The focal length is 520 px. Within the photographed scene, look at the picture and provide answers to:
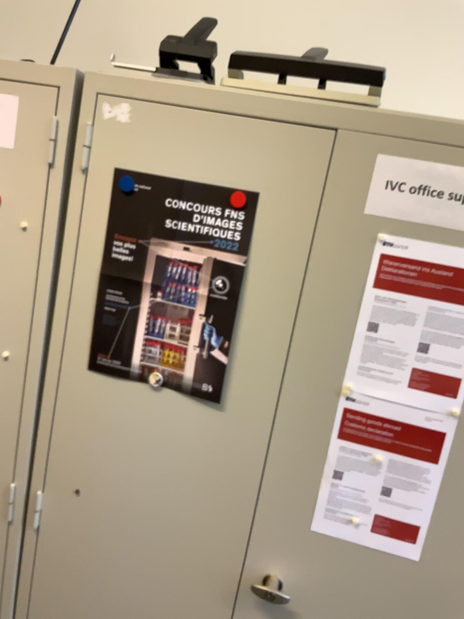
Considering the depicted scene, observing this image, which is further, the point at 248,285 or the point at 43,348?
the point at 43,348

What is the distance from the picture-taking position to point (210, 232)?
1.00 m

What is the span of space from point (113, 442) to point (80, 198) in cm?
52

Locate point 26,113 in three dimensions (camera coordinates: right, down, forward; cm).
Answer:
(-42, -38, 106)

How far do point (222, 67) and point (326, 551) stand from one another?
108 centimetres

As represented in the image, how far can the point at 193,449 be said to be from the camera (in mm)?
1074

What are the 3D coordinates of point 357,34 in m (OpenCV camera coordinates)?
(0.34, -0.71, 1.39)

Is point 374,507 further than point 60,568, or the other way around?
point 60,568

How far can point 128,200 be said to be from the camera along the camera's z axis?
103cm

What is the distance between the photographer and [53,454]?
3.77ft

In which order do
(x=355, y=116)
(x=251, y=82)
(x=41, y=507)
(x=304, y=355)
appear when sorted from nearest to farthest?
(x=355, y=116) → (x=304, y=355) → (x=41, y=507) → (x=251, y=82)

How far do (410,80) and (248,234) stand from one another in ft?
2.43

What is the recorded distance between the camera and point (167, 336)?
41.3 inches

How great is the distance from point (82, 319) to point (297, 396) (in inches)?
18.6

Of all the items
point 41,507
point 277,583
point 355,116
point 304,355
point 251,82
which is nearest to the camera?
point 355,116

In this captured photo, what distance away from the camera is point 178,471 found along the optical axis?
109cm

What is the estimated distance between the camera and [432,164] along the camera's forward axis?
90 cm

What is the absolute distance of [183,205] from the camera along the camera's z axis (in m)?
1.01

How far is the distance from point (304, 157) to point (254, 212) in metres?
0.14

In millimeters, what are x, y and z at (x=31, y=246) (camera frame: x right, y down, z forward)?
(-420, -118, 1096)

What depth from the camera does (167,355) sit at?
1053 millimetres

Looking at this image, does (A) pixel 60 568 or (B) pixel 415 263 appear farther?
(A) pixel 60 568

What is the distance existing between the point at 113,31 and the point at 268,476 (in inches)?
51.5
